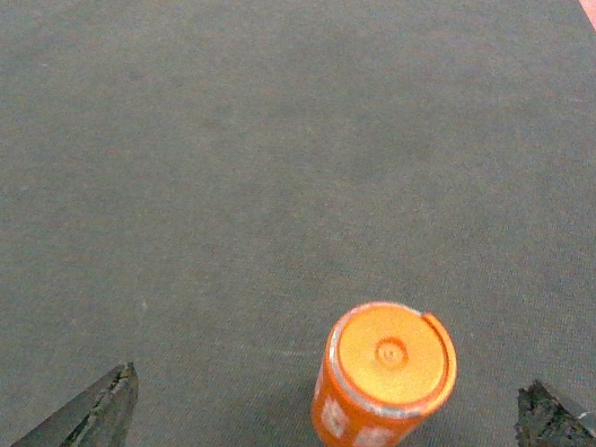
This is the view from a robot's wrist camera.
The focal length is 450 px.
<question>Between pixel [389, 278] and pixel [558, 139], which is at greater depth?</question>
<answer>Pixel [558, 139] is more distant.</answer>
<question>In this picture, how far from the camera is pixel [140, 150]? A rough figure will do.</question>
<answer>Close to 33cm.</answer>
<question>Find the depth of pixel [394, 262]. A rough figure will do.</question>
<answer>Around 28cm.</answer>
